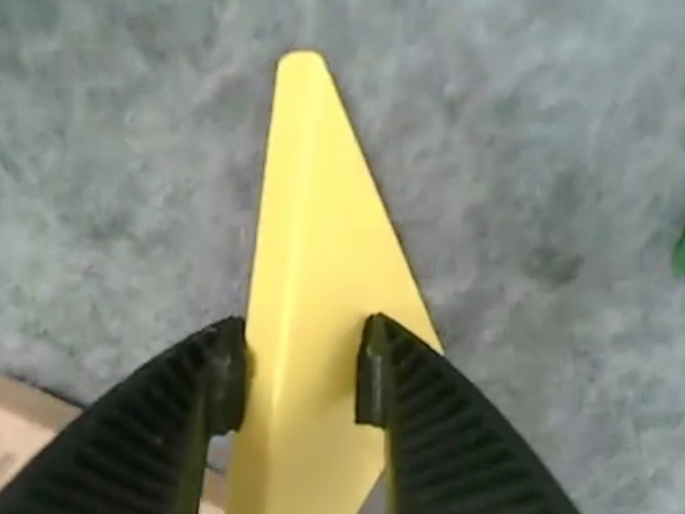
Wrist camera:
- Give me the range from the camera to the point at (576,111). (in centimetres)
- approx. 12.6 cm
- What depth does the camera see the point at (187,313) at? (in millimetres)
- approx. 139 mm
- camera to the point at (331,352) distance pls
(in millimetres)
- approx. 129 mm
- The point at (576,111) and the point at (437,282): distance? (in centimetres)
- approx. 4.0 cm
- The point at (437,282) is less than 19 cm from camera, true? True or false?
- true
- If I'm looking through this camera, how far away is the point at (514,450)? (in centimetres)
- approx. 9.6 cm
